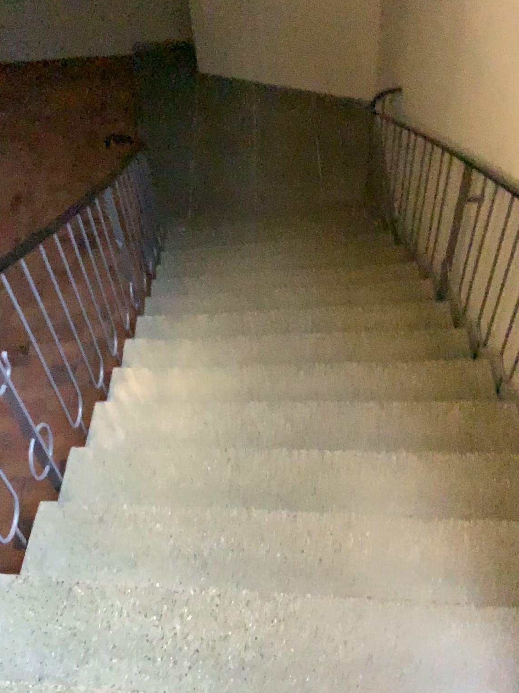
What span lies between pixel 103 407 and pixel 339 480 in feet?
3.40

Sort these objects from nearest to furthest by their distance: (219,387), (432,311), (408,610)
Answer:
1. (408,610)
2. (219,387)
3. (432,311)

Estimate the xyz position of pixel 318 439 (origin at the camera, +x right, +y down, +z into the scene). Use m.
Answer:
(0.21, 0.33, 2.62)

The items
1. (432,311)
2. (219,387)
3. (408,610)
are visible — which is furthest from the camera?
(432,311)

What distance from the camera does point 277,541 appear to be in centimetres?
212

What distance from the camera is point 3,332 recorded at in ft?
6.83

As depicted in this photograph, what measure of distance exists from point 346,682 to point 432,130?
10.9ft

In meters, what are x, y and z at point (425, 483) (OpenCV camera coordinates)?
(0.53, 0.43, 2.36)

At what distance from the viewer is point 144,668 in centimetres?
175

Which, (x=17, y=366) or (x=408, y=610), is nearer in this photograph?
(x=408, y=610)

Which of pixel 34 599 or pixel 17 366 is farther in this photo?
pixel 17 366

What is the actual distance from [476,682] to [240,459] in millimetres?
1067

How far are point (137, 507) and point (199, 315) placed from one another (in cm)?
166

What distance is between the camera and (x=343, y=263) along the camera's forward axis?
4385 mm

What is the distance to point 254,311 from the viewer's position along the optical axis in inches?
150

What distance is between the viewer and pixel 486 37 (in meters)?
3.06

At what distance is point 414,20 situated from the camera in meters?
4.54

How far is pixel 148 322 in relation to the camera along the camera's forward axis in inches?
149

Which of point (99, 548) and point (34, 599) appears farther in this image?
point (99, 548)

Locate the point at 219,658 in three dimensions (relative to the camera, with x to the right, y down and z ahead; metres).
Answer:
(-0.09, 0.73, 1.77)

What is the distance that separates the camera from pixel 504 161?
2.96 m

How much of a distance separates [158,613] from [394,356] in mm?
1669

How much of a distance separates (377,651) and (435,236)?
8.90ft
